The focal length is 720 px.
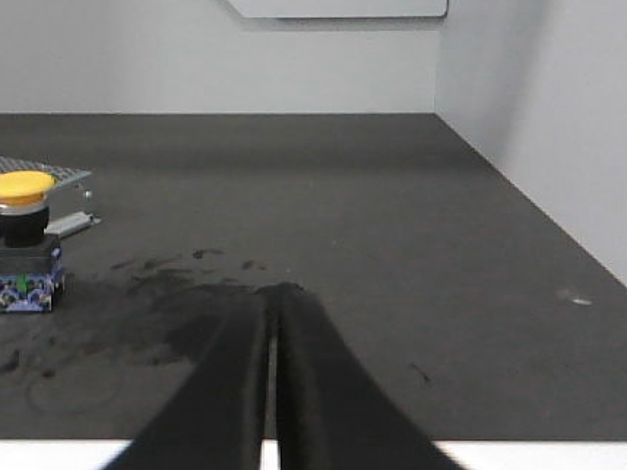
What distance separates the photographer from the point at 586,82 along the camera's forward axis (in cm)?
52.0

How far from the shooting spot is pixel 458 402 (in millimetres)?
347

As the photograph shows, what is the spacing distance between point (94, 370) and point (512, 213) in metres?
0.365

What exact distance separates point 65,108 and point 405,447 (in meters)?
0.984

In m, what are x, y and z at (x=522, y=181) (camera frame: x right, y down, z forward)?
(0.184, -0.048, 0.652)

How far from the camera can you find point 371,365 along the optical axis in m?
0.374

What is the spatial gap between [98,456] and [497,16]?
59.2cm

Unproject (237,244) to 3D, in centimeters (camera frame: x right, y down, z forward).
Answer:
(-5.5, 0.7, 52.4)

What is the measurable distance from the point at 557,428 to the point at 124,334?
0.719 feet

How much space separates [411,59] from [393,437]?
0.936m

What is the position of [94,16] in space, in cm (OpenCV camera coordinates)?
(-28.9, -28.9, 92.6)

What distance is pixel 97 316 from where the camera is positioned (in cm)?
41.7

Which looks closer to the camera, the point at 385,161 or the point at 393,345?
the point at 393,345

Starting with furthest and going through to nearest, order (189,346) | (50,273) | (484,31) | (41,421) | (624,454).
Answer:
(484,31)
(50,273)
(189,346)
(41,421)
(624,454)

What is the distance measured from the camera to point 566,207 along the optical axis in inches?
21.99

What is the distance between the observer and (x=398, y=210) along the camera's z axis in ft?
1.963

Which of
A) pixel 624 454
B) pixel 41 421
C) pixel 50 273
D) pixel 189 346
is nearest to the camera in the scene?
pixel 624 454

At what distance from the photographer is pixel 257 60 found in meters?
0.961

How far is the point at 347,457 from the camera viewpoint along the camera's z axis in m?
0.075

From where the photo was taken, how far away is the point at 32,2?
36.04 inches

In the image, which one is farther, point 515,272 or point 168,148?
point 168,148

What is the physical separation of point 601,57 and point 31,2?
726 millimetres

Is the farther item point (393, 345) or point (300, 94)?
point (300, 94)
